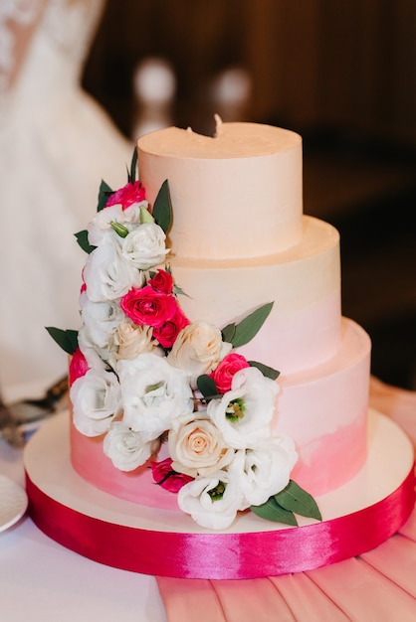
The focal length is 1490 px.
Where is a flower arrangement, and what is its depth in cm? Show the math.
Pixel: (172, 376)
Opposite edges: (101, 185), (271, 519)
Size in the image = sqrt((271 - 101)^2 + (519 - 185)^2) = 375 px
True size ≈ 33.7 cm
Distance = focal length * true size / size in the image = 1490 * 33.7 / 375 = 133.9 cm
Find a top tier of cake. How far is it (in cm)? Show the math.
Pixel: (227, 189)
Opposite edges: (139, 159), (301, 213)
Size in the image = sqrt((301 - 139)^2 + (213 - 159)^2) = 171 px
True size ≈ 15.9 cm
Distance = focal length * true size / size in the image = 1490 * 15.9 / 171 = 138.5 cm
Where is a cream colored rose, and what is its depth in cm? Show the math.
Pixel: (198, 349)
Opposite edges: (177, 367), (219, 330)
Size in the image = sqrt((219 - 177)^2 + (367 - 330)^2) = 56 px
True size ≈ 5.0 cm
Distance = focal length * true size / size in the image = 1490 * 5.0 / 56 = 133.0 cm
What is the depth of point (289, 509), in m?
1.35
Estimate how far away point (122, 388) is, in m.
1.33
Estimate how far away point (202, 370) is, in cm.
133.6
